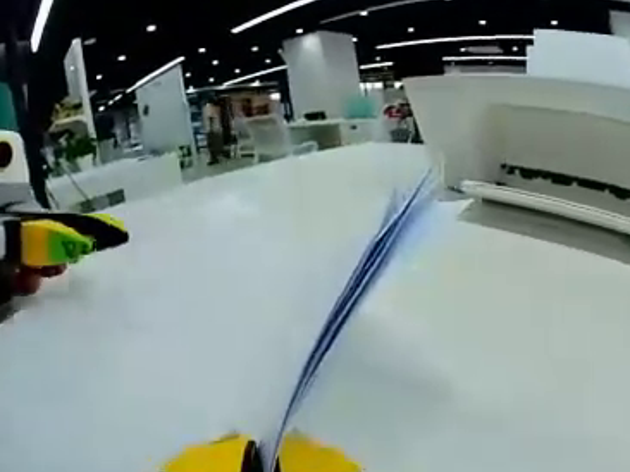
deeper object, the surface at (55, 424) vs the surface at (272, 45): the surface at (272, 45)
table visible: yes
